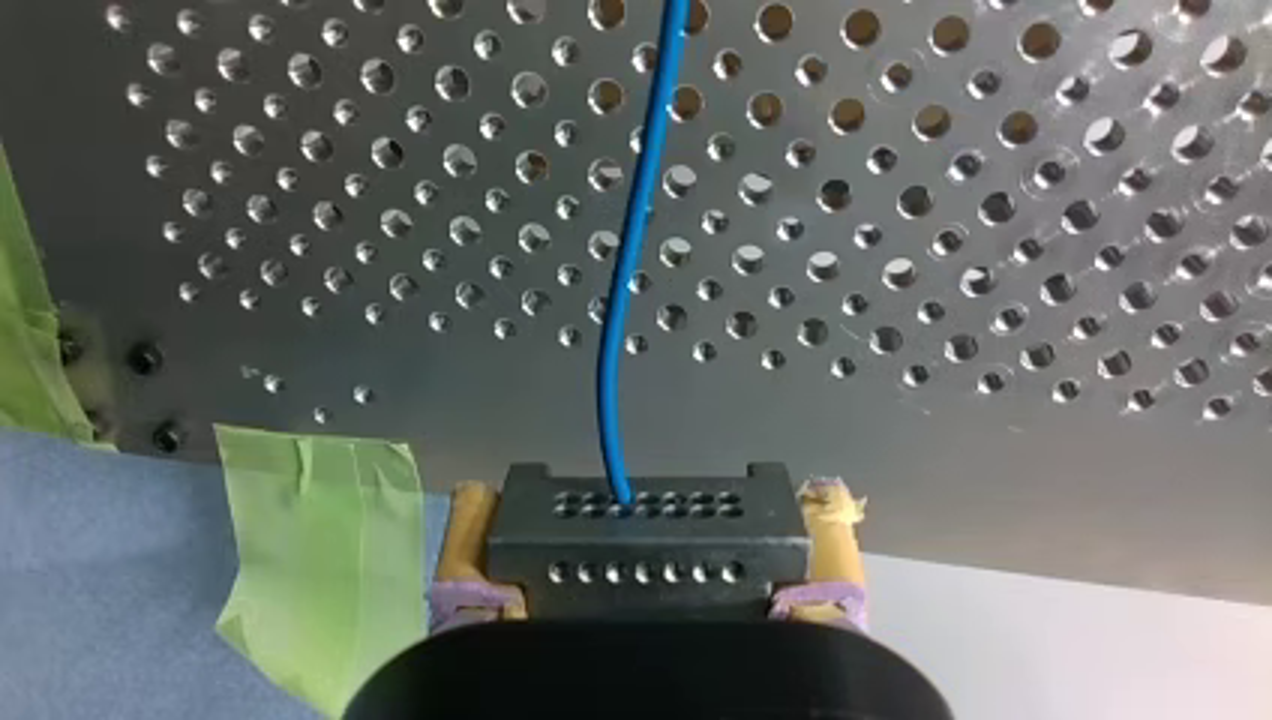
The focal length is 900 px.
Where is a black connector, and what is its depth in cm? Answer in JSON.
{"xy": [646, 547], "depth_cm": 11.9}
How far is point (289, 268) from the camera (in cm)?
26.8
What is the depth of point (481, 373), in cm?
27.8
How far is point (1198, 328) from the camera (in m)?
0.234
